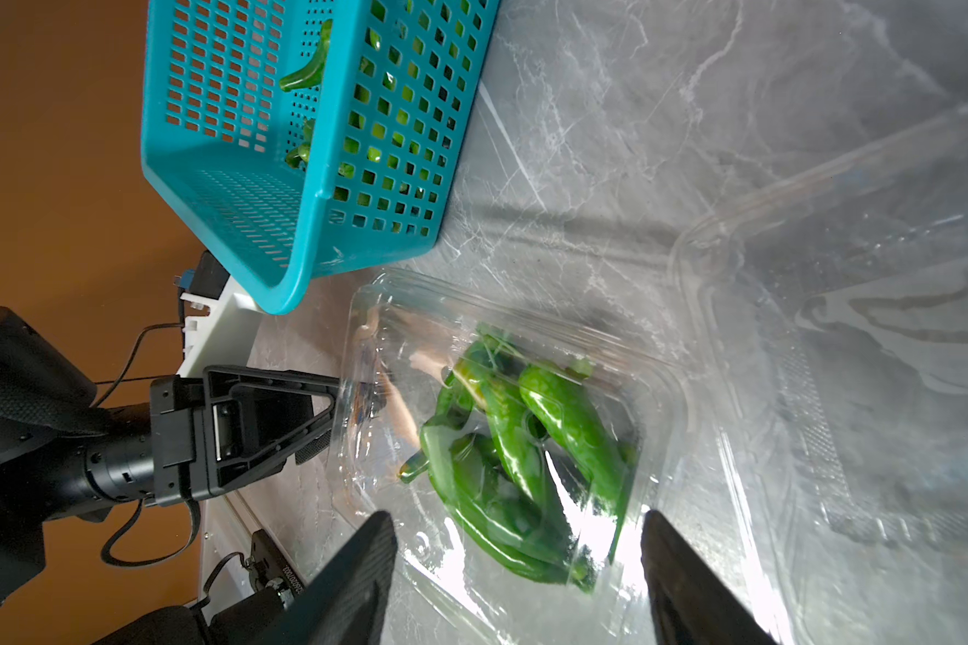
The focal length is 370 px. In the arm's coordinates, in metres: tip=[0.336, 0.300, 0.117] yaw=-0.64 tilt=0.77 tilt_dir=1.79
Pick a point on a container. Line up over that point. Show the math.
Container: at (510, 624)
Where the gripper would land: (646, 435)
Error right in the image ≈ -0.080 m
Error up in the image ≈ -0.119 m
Image right, in the arm's axes = (cos(yaw), sin(yaw)) = (cos(-0.64), sin(-0.64)) = (0.802, -0.597)
Image up, in the arm's axes = (-sin(yaw), cos(yaw)) = (0.597, 0.802)
Move = error right * image right + error up * image up = -0.080 * (0.802, -0.597) + (-0.119) * (0.597, 0.802) = (-0.135, -0.048) m
Goal = tip + move = (0.336, 0.300) + (-0.135, -0.048) = (0.201, 0.252) m
Length of the move = sqrt((-0.135)^2 + (-0.048)^2) = 0.143 m
Lined up to begin with (within 0.02 m)? 0.143 >= 0.02, so no
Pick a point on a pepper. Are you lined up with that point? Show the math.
Pepper: at (557, 400)
Where the gripper would land: (646, 435)
Error right in the image ≈ -0.027 m
Error up in the image ≈ 0.019 m
Image right, in the arm's axes = (cos(yaw), sin(yaw)) = (cos(-0.64), sin(-0.64)) = (0.802, -0.597)
Image up, in the arm's axes = (-sin(yaw), cos(yaw)) = (0.597, 0.802)
Move = error right * image right + error up * image up = -0.027 * (0.802, -0.597) + 0.019 * (0.597, 0.802) = (-0.010, 0.031) m
Goal = tip + move = (0.336, 0.300) + (-0.010, 0.031) = (0.326, 0.331) m
Length of the move = sqrt((-0.010)^2 + 0.031^2) = 0.033 m
Lined up (within 0.02 m)? 0.033 >= 0.02, so no
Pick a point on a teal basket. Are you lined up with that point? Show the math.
Teal basket: at (378, 206)
Where the gripper would land: (646, 435)
Error right in the image ≈ -0.126 m
Error up in the image ≈ 0.111 m
Image right, in the arm's axes = (cos(yaw), sin(yaw)) = (cos(-0.64), sin(-0.64)) = (0.802, -0.597)
Image up, in the arm's axes = (-sin(yaw), cos(yaw)) = (0.597, 0.802)
Move = error right * image right + error up * image up = -0.126 * (0.802, -0.597) + 0.111 * (0.597, 0.802) = (-0.035, 0.164) m
Goal = tip + move = (0.336, 0.300) + (-0.035, 0.164) = (0.301, 0.464) m
Length of the move = sqrt((-0.035)^2 + 0.164^2) = 0.168 m
Lined up (within 0.02 m)? 0.168 >= 0.02, so no
